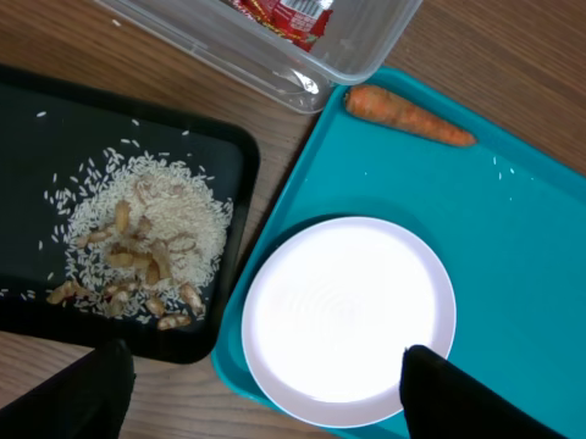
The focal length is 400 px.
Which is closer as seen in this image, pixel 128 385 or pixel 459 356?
pixel 128 385

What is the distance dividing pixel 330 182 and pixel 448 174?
0.353ft

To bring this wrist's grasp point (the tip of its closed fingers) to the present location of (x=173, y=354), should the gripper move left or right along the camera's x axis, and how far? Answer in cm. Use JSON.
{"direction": "left", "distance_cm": 9.1}

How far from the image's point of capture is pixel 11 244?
0.302 m

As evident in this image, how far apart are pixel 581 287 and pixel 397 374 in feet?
0.659

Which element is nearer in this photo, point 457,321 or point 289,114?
point 289,114

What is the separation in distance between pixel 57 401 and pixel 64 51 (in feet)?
1.040

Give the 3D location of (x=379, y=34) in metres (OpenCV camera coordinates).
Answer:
(0.054, -0.117, 0.254)

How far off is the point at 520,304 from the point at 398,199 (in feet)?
0.529

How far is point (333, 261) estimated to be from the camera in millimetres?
345

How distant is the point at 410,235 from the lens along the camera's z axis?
0.337m

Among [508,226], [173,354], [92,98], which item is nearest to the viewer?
[92,98]

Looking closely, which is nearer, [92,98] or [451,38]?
[92,98]

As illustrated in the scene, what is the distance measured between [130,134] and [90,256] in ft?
0.340

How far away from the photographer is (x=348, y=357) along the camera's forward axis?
35.8 centimetres

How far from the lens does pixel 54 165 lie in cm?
30.1

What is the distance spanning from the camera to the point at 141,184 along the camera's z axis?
31.1 centimetres

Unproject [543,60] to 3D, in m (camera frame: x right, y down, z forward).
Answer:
(0.223, -0.142, 0.365)

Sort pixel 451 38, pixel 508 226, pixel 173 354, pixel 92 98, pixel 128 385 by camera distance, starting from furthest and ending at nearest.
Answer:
1. pixel 508 226
2. pixel 451 38
3. pixel 173 354
4. pixel 92 98
5. pixel 128 385

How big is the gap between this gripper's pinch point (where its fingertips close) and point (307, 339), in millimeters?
265

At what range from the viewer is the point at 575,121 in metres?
0.377

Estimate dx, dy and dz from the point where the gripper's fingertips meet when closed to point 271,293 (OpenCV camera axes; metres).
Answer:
(-0.012, 0.029, 0.242)

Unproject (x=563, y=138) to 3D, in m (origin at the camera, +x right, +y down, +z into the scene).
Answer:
(0.248, -0.075, 0.377)

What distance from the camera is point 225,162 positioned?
323mm

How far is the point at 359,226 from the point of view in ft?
1.102

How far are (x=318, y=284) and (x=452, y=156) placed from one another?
0.536 feet

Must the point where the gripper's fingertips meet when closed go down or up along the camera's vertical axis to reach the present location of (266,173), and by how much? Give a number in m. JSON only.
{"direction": "up", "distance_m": 0.072}
